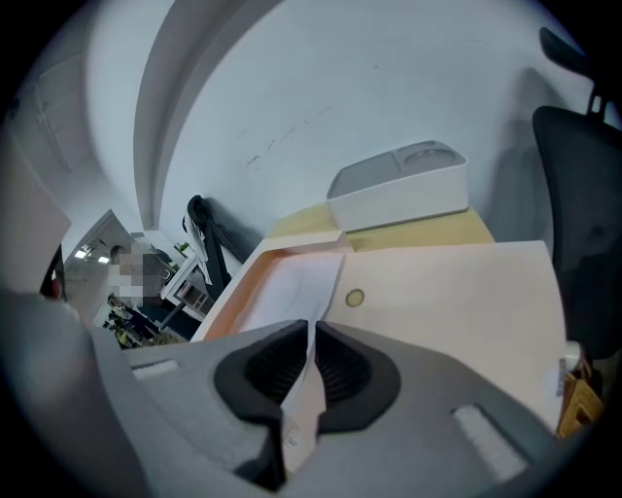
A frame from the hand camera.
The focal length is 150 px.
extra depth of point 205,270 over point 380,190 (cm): 56.2
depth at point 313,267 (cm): 29.9
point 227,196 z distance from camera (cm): 67.1
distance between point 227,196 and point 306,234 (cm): 60.4
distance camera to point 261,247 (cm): 36.4
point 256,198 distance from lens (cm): 62.7
